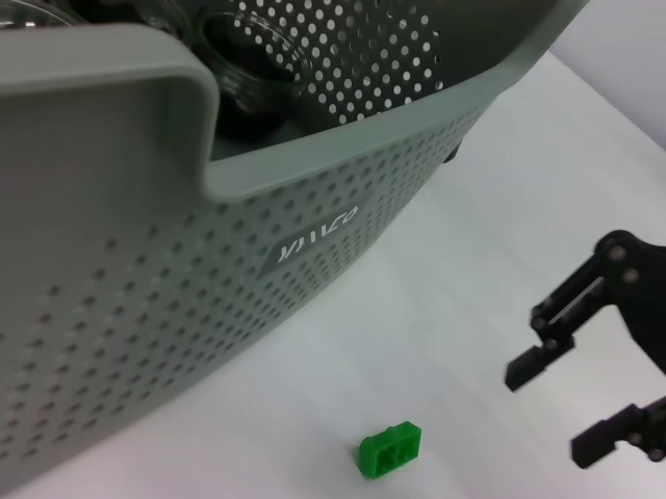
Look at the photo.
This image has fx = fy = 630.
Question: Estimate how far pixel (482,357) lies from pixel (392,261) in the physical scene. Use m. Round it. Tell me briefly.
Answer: About 0.08 m, straight-line.

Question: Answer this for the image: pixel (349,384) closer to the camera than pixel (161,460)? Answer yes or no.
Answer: no

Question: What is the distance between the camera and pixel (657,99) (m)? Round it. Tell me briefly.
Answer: The depth is 0.82 m.

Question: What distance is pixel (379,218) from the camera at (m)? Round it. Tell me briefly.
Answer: Roughly 0.30 m from the viewpoint.

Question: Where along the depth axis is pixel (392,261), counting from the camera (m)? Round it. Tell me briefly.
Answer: I'd estimate 0.40 m.

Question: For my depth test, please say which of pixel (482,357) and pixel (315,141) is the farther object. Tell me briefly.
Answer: The more distant is pixel (482,357).

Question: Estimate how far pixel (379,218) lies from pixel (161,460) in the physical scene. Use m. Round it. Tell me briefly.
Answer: It comes to 0.14 m.

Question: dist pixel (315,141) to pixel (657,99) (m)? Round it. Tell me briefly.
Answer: approx 0.81 m

